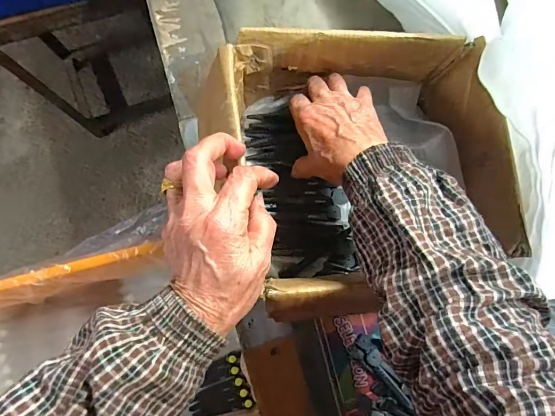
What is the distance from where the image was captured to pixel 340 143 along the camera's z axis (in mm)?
285

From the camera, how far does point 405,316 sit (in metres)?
0.217

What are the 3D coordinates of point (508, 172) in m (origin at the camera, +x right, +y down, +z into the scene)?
(0.203, -0.032, 0.294)

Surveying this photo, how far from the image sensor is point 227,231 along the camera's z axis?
0.751 ft

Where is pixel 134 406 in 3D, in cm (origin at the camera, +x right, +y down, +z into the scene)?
(-8.3, 11.7, 21.9)

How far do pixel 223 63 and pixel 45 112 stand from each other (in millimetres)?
1060

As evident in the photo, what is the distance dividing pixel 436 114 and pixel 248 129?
212 mm

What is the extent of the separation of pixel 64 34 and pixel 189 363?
1.224 m

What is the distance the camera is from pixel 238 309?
24.3 cm

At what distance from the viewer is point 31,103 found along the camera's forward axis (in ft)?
3.702

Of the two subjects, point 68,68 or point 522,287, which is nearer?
point 522,287

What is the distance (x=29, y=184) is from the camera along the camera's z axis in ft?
3.614

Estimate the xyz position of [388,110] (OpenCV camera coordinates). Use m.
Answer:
(0.132, -0.115, 0.409)

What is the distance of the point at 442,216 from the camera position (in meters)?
0.225

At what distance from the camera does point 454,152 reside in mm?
356

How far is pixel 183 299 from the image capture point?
24.0 cm

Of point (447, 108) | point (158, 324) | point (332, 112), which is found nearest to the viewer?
point (158, 324)

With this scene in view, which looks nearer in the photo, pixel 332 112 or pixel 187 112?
pixel 332 112

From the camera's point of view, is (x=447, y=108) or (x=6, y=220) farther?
(x=6, y=220)

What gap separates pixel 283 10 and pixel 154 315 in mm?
416

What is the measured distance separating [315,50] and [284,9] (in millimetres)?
194

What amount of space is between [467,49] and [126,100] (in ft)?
3.437

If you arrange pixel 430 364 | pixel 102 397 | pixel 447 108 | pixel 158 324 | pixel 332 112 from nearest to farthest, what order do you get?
1. pixel 430 364
2. pixel 102 397
3. pixel 158 324
4. pixel 332 112
5. pixel 447 108
